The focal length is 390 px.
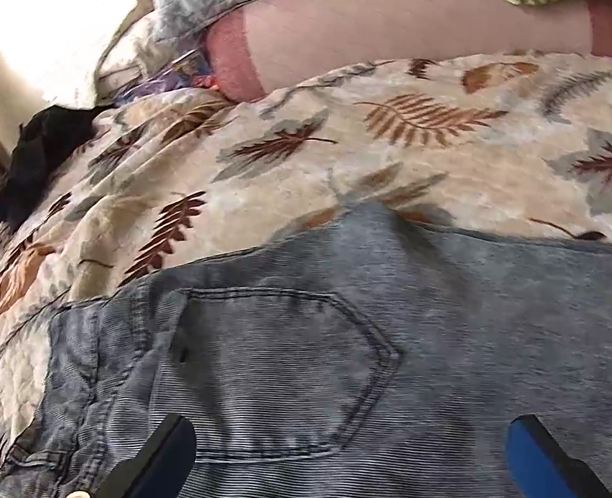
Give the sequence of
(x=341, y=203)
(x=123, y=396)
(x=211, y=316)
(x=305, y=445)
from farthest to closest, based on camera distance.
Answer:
(x=341, y=203)
(x=211, y=316)
(x=123, y=396)
(x=305, y=445)

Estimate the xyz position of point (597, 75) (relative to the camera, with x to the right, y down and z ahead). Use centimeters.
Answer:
(42.9, -29.2, 43.6)

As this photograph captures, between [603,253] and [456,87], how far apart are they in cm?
33.6

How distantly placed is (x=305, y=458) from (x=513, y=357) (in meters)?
0.120

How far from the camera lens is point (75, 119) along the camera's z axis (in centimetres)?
70.5

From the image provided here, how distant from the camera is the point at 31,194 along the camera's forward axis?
63.6 cm

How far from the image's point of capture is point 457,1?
533 mm

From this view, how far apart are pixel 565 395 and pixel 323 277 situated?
0.536 feet

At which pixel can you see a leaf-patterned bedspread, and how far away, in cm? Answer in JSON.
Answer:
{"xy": [414, 139], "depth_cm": 39.7}

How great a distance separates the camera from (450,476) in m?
0.148

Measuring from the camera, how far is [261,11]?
0.611m

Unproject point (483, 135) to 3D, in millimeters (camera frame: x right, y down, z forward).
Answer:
(179, -124, 366)

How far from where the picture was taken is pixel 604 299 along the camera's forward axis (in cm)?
19.0

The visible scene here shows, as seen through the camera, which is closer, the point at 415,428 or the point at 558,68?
the point at 415,428

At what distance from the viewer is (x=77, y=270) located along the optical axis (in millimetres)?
370

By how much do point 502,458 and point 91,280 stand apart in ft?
1.262

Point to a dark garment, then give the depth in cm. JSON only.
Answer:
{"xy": [45, 158], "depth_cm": 66.8}

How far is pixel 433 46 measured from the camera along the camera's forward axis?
584 millimetres

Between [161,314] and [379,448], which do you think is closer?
[379,448]
